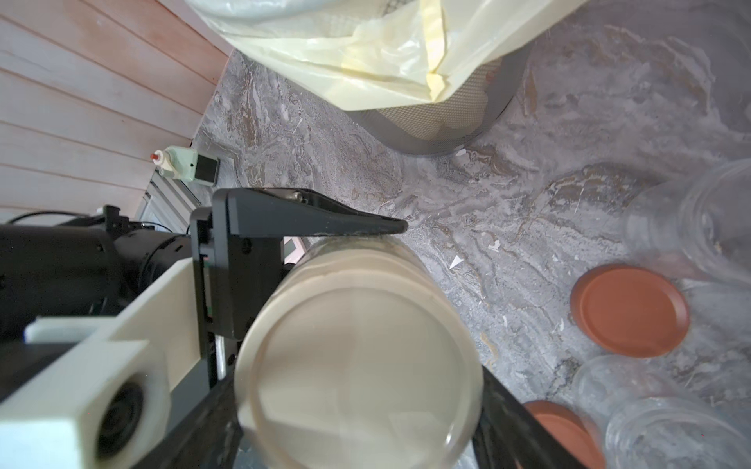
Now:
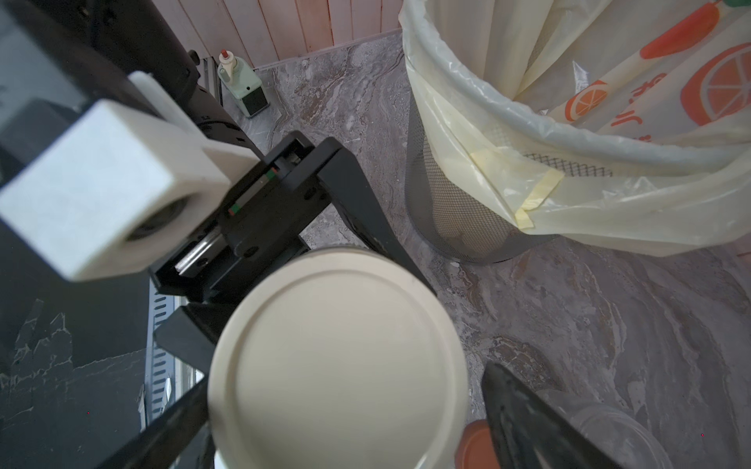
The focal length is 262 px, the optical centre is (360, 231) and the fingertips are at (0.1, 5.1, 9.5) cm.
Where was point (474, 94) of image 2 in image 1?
[269, 12]
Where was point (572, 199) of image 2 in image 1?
[465, 12]
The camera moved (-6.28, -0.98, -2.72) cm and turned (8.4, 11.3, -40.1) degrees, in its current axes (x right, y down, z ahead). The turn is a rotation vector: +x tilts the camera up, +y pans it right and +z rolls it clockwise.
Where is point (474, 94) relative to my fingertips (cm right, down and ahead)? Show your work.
Same point in image 1: (269, 12)
Lens distortion: small
With the camera's turn undone = (269, 12) rotated by (-8.4, -11.3, 40.1) degrees = (368, 41)
Parallax in x = 368 - 474 = -106 px
Pixels from centre = 368 - 360 = 8 px
Depth = (focal length × move right - pixels from centre × move ahead) / parallax = (262 × (-6.28) - 8 × (-2.72)) / (-106) = (-1645.36 - (-21.76)) / (-106) = -1623.6 / (-106) = 15.3 cm
Right of the camera ≈ 6.7 cm
Down from the camera ≈ -7.5 cm
Offset = (right, down, depth) - fingertips = (6.7, -7.5, 15.3) - (0.1, 5.1, 9.5) = (6.6, -12.6, 5.8) cm
Would closing now pinch that exact spot? no
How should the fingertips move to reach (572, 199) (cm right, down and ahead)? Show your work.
Same point in image 1: (465, 12)
Lens distortion: small
With the camera's turn undone = (465, 12) rotated by (-8.4, -11.3, 40.1) degrees = (490, 164)
Parallax in x = 490 - 572 = -82 px
Pixels from centre = 490 - 360 = 130 px
Depth = (focal length × move right - pixels from centre × move ahead) / parallax = (262 × (-6.28) - 130 × (-2.72)) / (-82) = (-1645.36 - (-353.6)) / (-82) = -1291.76 / (-82) = 15.8 cm
Right of the camera = (x - centre x) × depth / focal length = (572 - 360) × 15.8 / 262 = 12.8 cm
Down from the camera = (y - centre y) × depth / focal length = (199 - 231) × 15.8 / 262 = -1.9 cm
Offset = (right, down, depth) - fingertips = (12.8, -1.9, 15.8) - (0.1, 5.1, 9.5) = (12.7, -7.0, 6.3) cm
Would closing now pinch that exact spot? no
